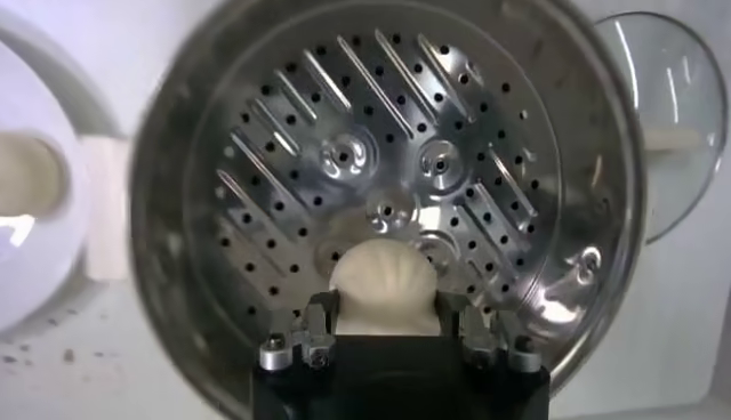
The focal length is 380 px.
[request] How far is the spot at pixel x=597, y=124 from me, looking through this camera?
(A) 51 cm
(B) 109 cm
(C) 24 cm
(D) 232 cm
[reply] C
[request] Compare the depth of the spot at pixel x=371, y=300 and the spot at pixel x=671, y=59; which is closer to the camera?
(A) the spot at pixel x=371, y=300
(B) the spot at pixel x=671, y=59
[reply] A
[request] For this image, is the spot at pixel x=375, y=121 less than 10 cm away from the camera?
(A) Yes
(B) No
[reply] B
